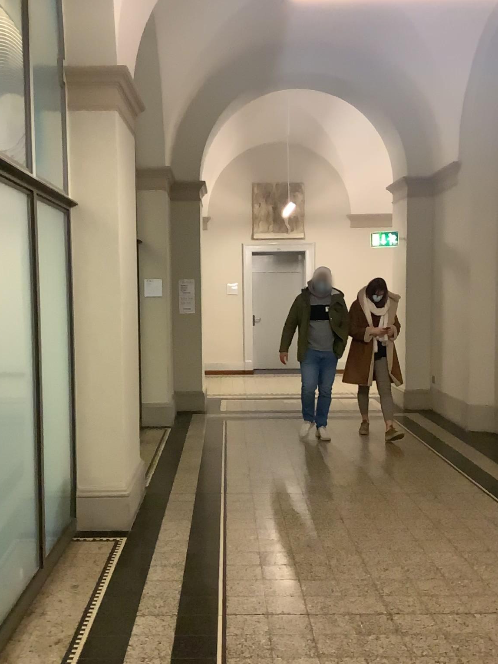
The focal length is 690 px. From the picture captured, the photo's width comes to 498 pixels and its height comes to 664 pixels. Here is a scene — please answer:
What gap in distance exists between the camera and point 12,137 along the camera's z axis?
3.16 meters

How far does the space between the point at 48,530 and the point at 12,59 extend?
8.55 feet

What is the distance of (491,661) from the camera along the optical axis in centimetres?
297

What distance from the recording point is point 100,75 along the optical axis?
14.9 ft

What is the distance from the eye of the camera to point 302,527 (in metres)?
4.57

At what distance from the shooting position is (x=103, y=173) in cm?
461

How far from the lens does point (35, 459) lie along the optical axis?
3646mm

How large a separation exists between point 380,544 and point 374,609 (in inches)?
34.8

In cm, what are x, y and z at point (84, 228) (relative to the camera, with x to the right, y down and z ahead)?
(-107, -67, 446)

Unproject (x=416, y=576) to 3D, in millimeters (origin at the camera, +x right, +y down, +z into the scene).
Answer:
(916, 1339, 3826)

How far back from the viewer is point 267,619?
3333 millimetres

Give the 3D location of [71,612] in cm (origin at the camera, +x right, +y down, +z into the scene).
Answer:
(-87, 137, 336)

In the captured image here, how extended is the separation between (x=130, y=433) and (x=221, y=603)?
174 centimetres

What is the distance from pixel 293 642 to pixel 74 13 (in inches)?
152

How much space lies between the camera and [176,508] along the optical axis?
4.97m

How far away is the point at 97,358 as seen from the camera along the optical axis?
15.0 feet
